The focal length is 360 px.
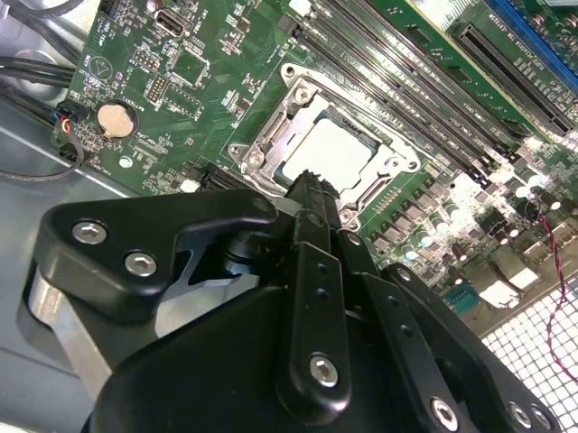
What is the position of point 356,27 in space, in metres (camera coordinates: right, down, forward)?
(0.035, -0.094, 0.179)

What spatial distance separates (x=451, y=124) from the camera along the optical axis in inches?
8.07

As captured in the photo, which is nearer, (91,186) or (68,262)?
(68,262)

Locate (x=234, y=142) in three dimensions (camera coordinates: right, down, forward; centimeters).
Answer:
(-3.2, -4.3, 21.5)

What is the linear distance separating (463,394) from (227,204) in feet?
0.26

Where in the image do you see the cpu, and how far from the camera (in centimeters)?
[329, 153], 21.0 centimeters

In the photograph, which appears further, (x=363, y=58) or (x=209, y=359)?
(x=363, y=58)

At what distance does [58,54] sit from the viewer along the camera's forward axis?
0.20 meters

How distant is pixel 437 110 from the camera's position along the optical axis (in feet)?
0.67

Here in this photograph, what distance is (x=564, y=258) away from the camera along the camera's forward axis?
23.0cm

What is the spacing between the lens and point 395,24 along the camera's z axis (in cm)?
17.4

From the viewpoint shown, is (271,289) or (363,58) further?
(363,58)

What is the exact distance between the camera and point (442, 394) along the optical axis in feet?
0.22

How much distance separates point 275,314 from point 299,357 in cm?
1.7

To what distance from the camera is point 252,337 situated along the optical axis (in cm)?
7.1

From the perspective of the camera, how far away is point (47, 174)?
0.668ft

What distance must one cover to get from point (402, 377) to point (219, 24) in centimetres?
18.1

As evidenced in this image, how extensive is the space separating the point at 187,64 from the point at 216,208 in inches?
5.05
